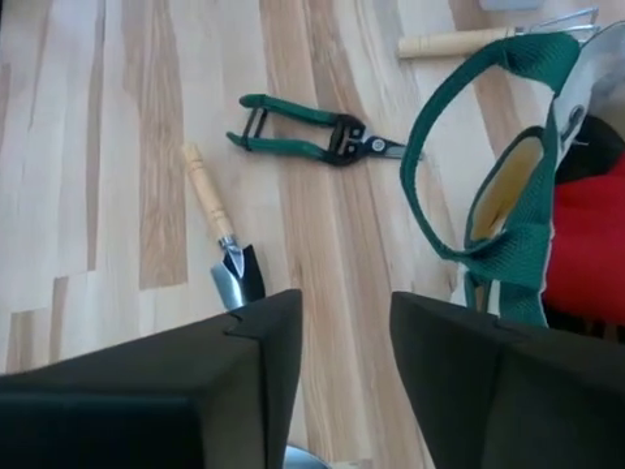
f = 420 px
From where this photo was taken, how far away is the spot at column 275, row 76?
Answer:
39.8 cm
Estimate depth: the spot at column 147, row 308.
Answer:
35.5 cm
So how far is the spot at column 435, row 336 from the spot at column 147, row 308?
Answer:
32.2 cm
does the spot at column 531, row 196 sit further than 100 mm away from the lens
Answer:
yes
